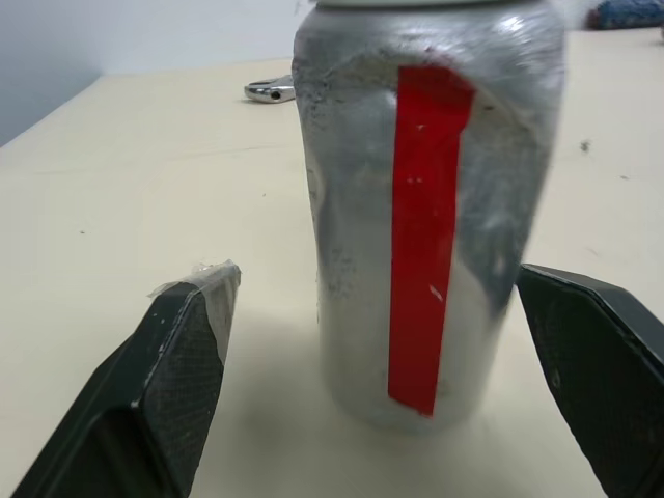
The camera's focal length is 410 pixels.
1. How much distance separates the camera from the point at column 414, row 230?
70 millimeters
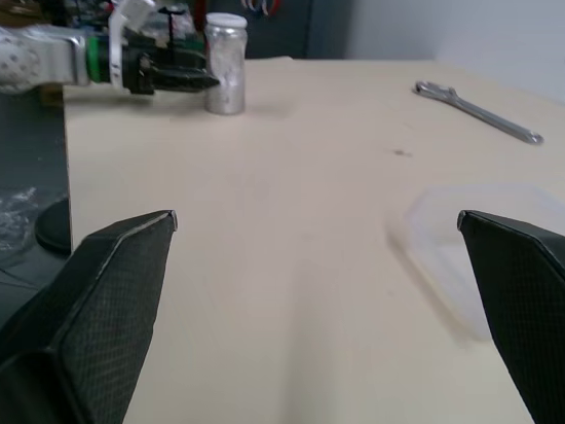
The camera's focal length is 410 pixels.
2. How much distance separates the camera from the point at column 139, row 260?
79 millimeters
